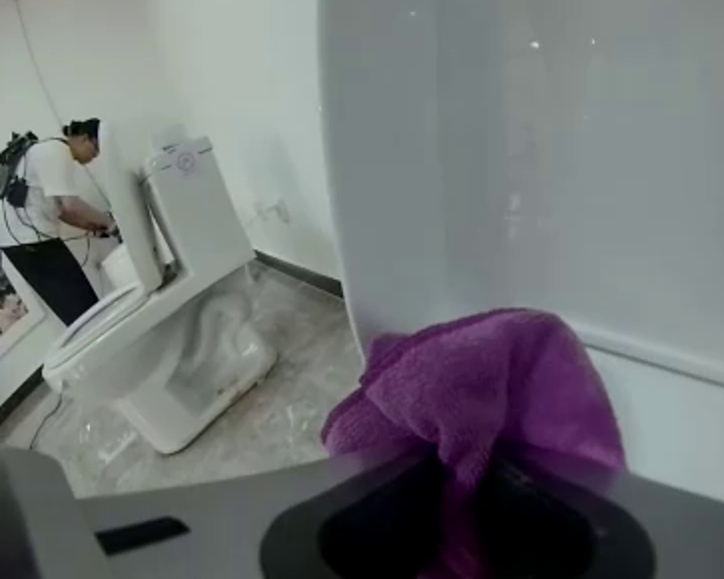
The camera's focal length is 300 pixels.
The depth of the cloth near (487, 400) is 90mm.
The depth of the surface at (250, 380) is 1012mm.
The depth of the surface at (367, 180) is 105mm.
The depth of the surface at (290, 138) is 958mm.
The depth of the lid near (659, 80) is 48mm.
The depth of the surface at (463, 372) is 95mm.
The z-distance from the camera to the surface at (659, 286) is 71mm.
